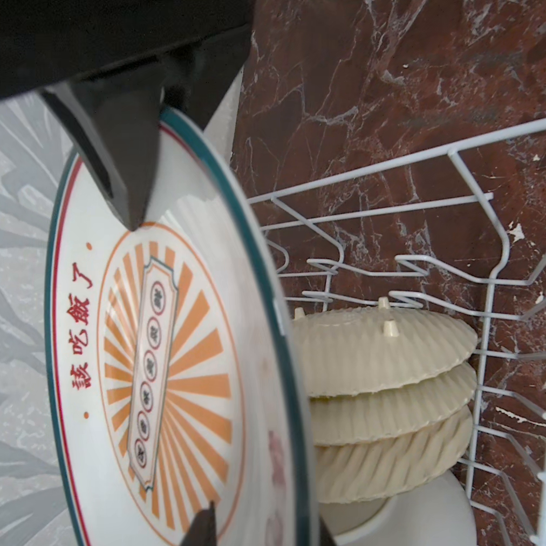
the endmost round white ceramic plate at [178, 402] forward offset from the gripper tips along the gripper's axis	5.1 centimeters
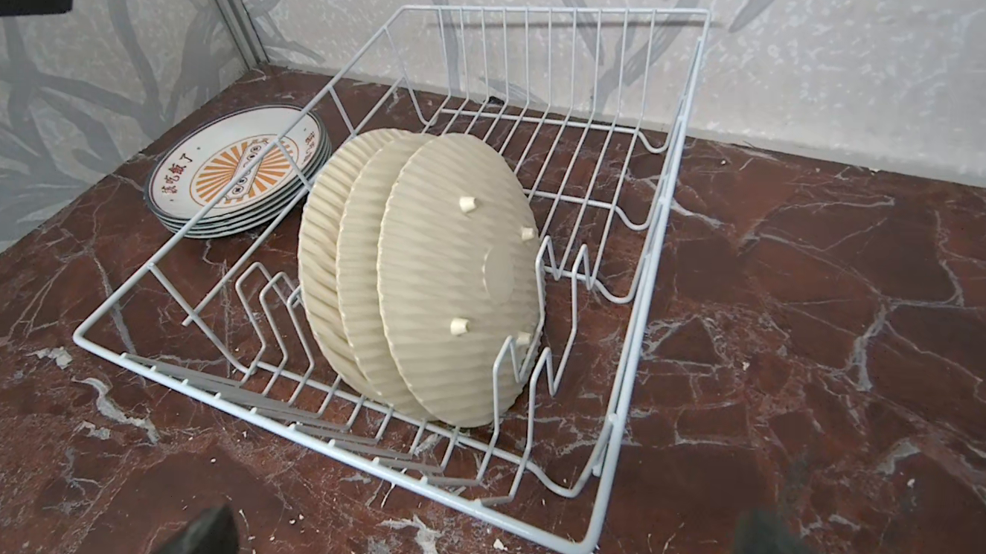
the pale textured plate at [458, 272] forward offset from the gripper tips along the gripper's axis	20.2 centimeters
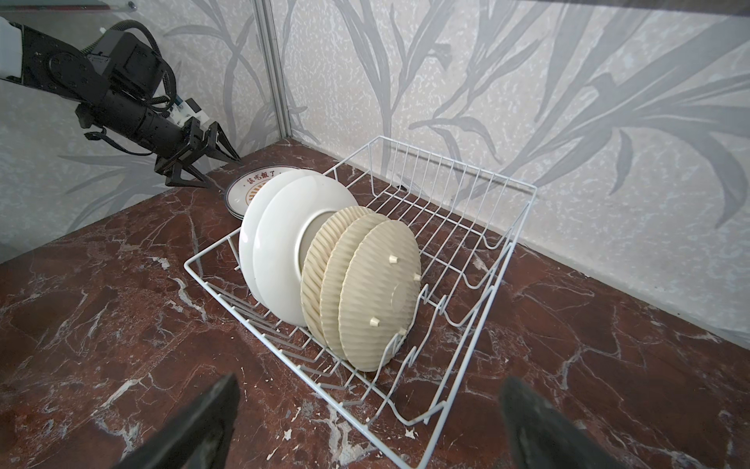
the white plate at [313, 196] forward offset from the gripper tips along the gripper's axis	27.1 centimeters
